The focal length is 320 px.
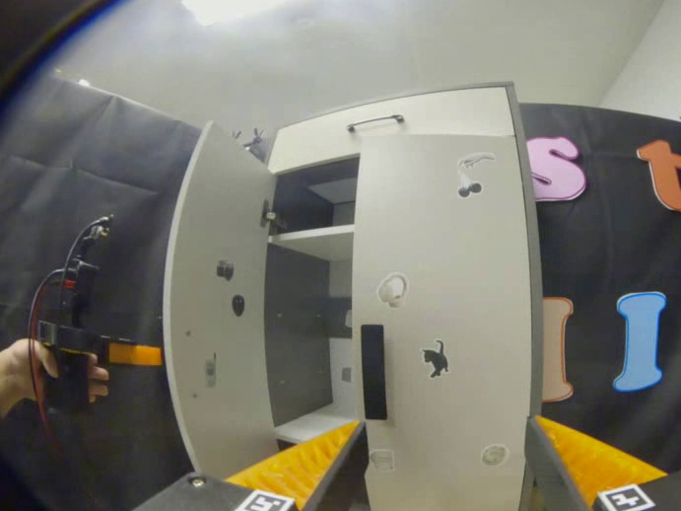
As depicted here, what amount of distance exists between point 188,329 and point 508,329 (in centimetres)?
49.2

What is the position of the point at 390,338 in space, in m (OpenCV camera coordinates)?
(0.073, 0.142, 0.458)

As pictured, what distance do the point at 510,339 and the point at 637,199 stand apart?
71.3 centimetres

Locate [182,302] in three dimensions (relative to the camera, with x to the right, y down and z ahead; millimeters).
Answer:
(-259, 71, 459)

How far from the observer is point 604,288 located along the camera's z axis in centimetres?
61.5

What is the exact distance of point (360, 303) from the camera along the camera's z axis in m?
0.487

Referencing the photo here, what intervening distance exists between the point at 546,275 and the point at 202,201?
2.694 feet

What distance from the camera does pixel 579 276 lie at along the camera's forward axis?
25.79 inches

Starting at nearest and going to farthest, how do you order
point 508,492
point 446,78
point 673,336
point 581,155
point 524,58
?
point 508,492 → point 673,336 → point 581,155 → point 524,58 → point 446,78

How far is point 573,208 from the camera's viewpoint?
69.1 centimetres

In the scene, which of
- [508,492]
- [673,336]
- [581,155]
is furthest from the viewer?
[581,155]

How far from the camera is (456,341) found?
1.358ft

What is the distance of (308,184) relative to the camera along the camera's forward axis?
77.6 cm

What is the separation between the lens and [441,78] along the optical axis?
6.426 ft

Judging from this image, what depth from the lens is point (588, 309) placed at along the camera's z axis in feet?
2.064

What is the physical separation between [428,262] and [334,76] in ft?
7.164

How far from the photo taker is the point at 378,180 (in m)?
0.525

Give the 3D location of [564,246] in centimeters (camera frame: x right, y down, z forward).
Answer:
(58.6, -4.5, 68.9)

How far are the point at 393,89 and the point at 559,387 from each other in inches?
95.10

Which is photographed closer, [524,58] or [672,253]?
[672,253]

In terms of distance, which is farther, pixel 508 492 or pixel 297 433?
pixel 297 433

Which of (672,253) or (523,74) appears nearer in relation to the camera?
(672,253)

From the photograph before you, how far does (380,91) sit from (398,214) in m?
2.168
